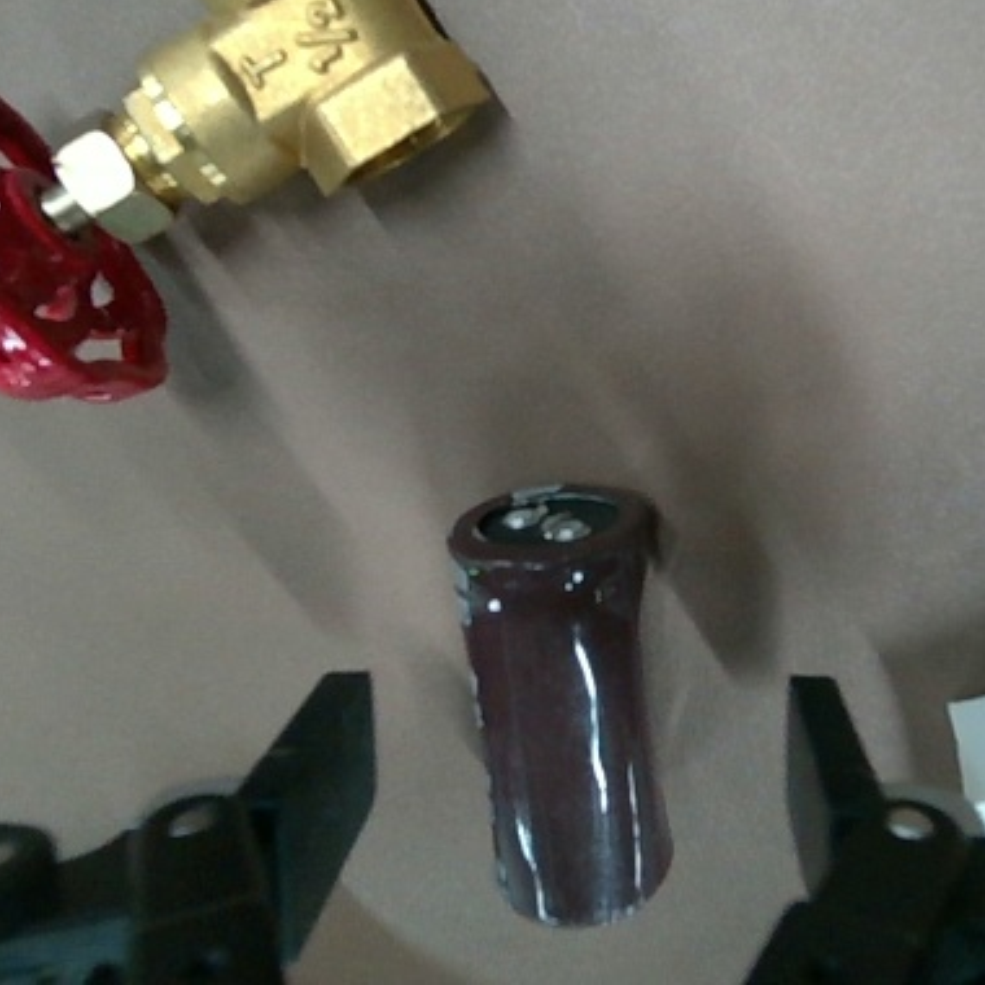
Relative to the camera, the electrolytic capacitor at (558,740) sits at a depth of 14.0 centimetres.
